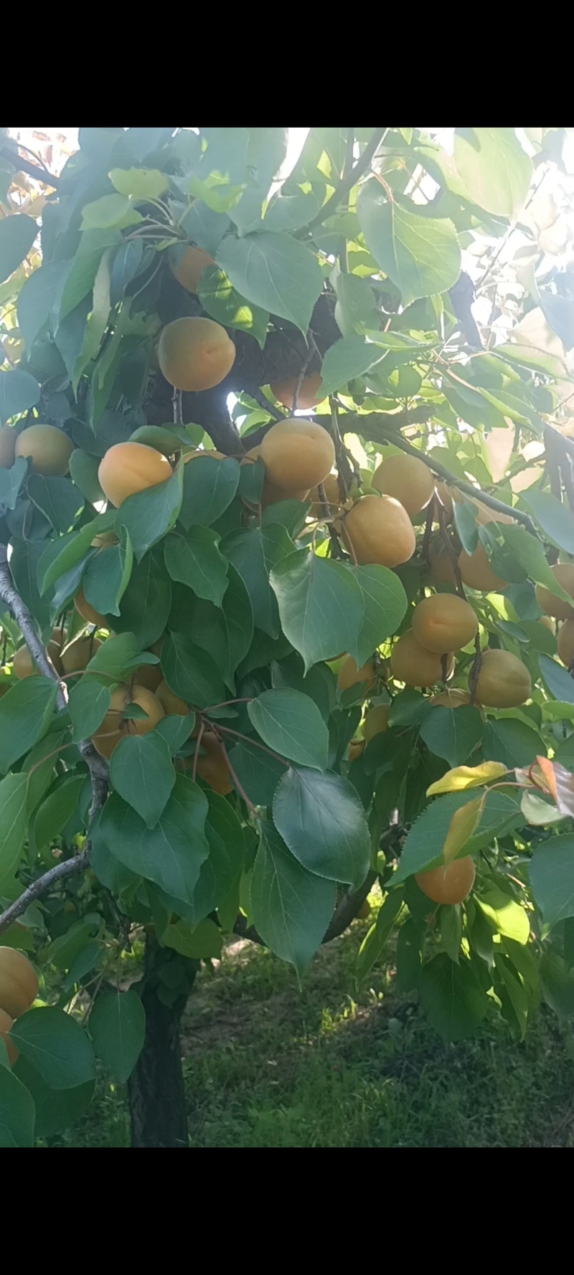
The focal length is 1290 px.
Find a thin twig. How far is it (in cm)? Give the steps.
Location: (349, 180)
Opposite edges: (300, 234), (387, 129)
Size in the image = sqrt((387 - 300)^2 + (234 - 129)^2) = 136 px
True size ≈ 7.6 cm
Distance from the camera = focal length * true size / size in the image = 1290 * 7.6 / 136 = 72.1 cm
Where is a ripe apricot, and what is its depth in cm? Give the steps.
Location: (195, 353)
Opposite edges: (158, 347), (234, 360)
Size in the image = sqrt((234 - 158)^2 + (360 - 347)^2) = 77 px
True size ≈ 4.6 cm
Distance from the camera = focal length * true size / size in the image = 1290 * 4.6 / 77 = 77.1 cm
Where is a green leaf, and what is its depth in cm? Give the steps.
Location: (288, 901)
Opposite edges: (265, 824), (305, 968)
Size in the image = sqrt((305 - 265)^2 + (968 - 824)^2) = 149 px
True size ≈ 8.4 cm
Distance from the camera = focal length * true size / size in the image = 1290 * 8.4 / 149 = 72.7 cm
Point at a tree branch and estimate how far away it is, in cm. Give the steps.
Location: (435, 465)
Opposite edges: (349, 414), (537, 534)
Size in the image = sqrt((537 - 349)^2 + (534 - 414)^2) = 223 px
True size ≈ 15.1 cm
Distance from the camera = focal length * true size / size in the image = 1290 * 15.1 / 223 = 87.3 cm
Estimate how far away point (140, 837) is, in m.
0.711
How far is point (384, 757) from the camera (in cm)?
97.5
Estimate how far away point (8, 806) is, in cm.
74.9
